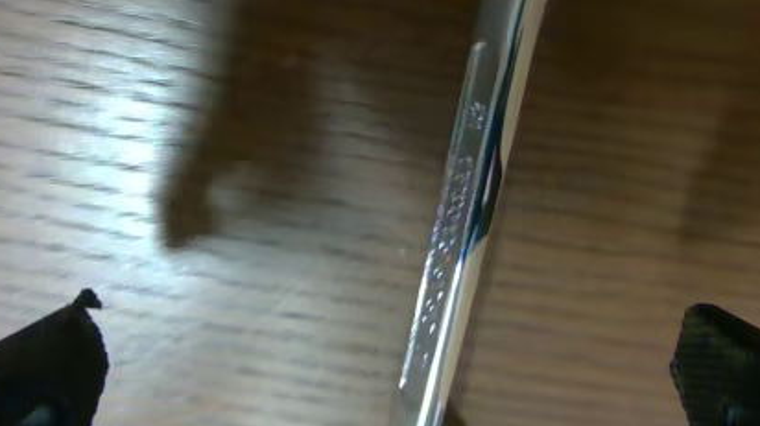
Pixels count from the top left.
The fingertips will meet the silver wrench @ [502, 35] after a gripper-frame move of 19 millimeters right, 46 millimeters up and 22 millimeters forward.
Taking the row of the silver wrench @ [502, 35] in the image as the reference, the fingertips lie below it.
